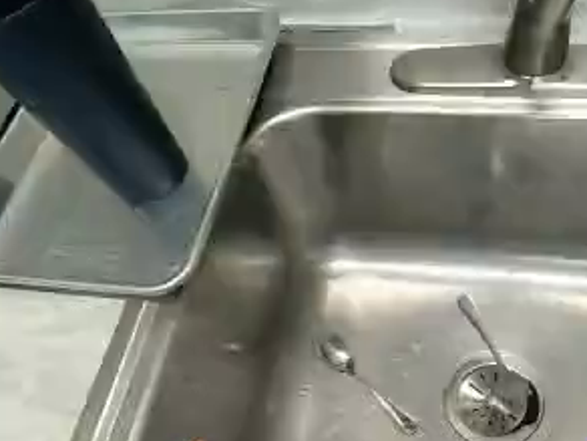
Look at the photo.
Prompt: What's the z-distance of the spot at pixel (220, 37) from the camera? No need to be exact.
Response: roughly 58 cm

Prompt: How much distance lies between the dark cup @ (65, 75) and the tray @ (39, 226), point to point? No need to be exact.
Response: roughly 18 cm

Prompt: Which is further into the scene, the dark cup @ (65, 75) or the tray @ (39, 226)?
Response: the tray

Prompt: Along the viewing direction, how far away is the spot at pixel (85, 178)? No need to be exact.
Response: roughly 53 cm

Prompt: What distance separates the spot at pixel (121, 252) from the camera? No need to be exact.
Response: roughly 46 cm

